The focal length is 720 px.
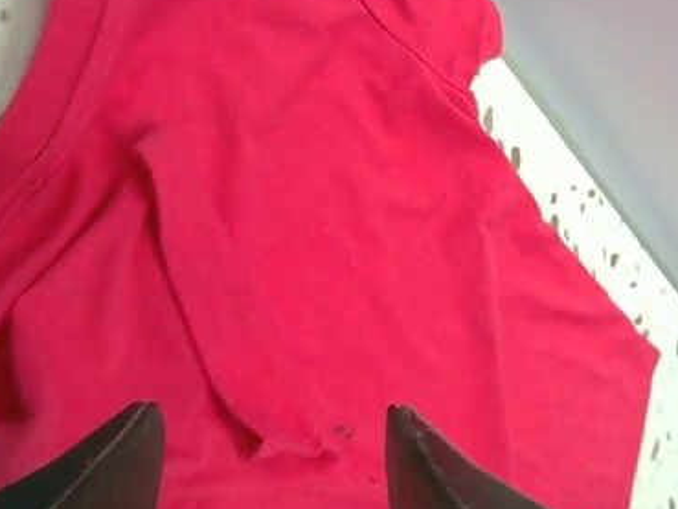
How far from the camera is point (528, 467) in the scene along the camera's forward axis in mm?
504

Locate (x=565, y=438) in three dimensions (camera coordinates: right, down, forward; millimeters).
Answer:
(173, 141, 548)

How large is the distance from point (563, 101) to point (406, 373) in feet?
0.93

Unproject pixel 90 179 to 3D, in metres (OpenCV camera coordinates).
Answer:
(-0.096, -0.029, 0.275)

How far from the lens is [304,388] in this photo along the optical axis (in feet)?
1.16

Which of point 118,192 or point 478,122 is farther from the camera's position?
point 478,122

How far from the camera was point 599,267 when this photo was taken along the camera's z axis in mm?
613

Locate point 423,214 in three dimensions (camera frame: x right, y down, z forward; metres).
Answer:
(0.050, -0.024, 0.433)

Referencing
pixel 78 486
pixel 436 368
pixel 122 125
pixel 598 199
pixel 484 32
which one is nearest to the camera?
pixel 78 486

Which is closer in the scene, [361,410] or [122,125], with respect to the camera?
[122,125]

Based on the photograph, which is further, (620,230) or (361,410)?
(620,230)

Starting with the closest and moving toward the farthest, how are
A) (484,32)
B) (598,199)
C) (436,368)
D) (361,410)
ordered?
1. (361,410)
2. (436,368)
3. (484,32)
4. (598,199)

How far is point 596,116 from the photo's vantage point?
0.59 m

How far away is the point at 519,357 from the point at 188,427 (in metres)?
0.28

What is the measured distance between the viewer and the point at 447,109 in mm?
432

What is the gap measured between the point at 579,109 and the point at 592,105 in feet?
0.03

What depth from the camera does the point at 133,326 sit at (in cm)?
28.2

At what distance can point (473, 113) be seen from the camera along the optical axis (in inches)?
17.75

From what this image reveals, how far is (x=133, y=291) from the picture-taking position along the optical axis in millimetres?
281

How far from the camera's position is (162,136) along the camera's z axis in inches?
11.33

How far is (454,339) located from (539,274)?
111 millimetres

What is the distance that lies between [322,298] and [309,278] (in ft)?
0.04

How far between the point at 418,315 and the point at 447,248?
1.96 inches
